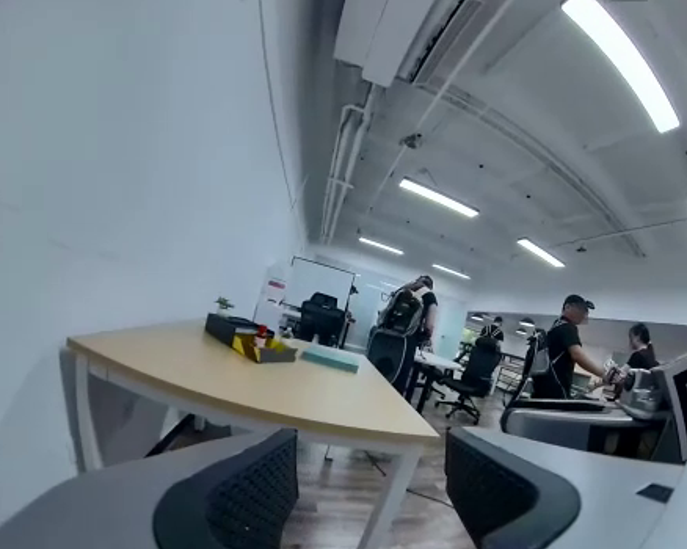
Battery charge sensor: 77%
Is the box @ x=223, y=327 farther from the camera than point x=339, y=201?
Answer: Nope.
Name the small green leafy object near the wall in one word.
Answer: Plant
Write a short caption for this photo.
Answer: People wearing backpacks work in a bright office with a wooden-topped table in the foreground.
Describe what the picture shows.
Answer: A wide-angle view from between dark gripper fingers shows an office with a light wooden table, black office chairs, ceiling lights and several people in dark clothes.
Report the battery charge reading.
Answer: The battery charge is 77%.
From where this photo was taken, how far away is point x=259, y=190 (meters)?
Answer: About 1.90 meters.
